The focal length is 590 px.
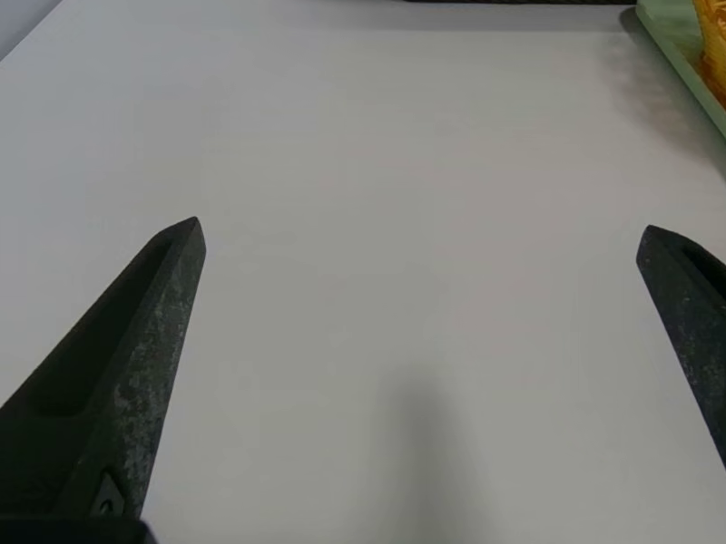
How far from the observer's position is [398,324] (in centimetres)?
22.1

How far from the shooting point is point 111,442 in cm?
7.7

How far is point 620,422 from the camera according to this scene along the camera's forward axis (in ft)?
0.62

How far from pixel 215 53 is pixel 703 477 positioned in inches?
13.77

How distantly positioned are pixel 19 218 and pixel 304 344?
0.15m

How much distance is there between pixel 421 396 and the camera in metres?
0.20

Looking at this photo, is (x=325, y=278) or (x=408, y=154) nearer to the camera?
(x=325, y=278)

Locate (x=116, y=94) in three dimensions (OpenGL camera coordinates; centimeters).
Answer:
(-14.5, 10.5, -34.5)

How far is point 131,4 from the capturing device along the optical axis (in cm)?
44.1

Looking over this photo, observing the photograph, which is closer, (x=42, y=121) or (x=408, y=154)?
(x=408, y=154)

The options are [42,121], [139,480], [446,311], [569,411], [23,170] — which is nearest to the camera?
[139,480]

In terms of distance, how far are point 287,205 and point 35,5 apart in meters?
0.30

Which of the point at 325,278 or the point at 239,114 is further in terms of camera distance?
the point at 239,114

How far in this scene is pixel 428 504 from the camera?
174 mm

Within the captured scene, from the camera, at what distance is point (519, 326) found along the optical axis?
8.62 inches

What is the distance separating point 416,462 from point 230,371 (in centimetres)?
7.2

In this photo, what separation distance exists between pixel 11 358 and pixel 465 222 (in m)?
0.19

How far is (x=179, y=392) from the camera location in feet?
0.66

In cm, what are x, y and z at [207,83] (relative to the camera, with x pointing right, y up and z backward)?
(-9.4, 11.4, -35.1)

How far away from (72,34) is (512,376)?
38.1 centimetres

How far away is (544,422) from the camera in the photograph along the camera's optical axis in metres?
0.19

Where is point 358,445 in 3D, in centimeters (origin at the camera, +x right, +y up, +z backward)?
(-0.1, -5.5, -18.8)

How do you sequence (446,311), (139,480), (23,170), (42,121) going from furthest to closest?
(42,121), (23,170), (446,311), (139,480)
